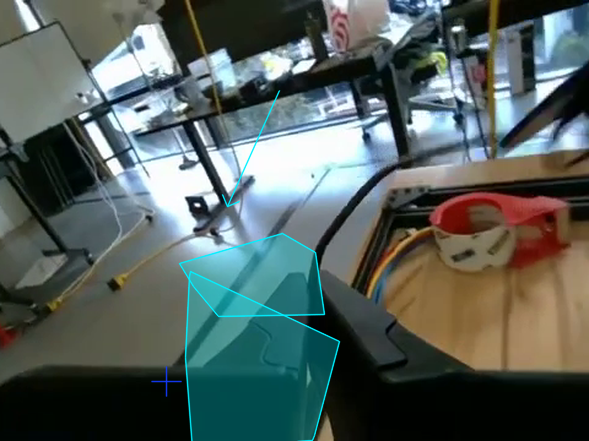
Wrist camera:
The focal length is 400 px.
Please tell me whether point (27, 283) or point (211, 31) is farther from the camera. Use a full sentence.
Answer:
Of point (27, 283) and point (211, 31), the one farther from the camera is point (211, 31).
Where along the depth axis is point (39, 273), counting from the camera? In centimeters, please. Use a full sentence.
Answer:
Point (39, 273) is at a depth of 271 cm.
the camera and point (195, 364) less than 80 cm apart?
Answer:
No
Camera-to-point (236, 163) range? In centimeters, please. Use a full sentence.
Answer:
The z-distance from the camera to point (236, 163) is 357 cm.
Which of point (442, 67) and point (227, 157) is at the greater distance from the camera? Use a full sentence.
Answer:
Between point (442, 67) and point (227, 157), the one lying at greater depth is point (227, 157).
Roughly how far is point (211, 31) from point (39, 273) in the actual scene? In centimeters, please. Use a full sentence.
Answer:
Taking depth into account, point (211, 31) and point (39, 273) are 237 cm apart.
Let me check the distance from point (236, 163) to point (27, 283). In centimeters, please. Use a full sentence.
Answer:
In the real scene, point (236, 163) and point (27, 283) are separated by 191 cm, point to point.
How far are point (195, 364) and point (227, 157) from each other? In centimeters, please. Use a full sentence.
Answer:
Measured in 3D, the distance from point (195, 364) to point (227, 157) is 243 cm.
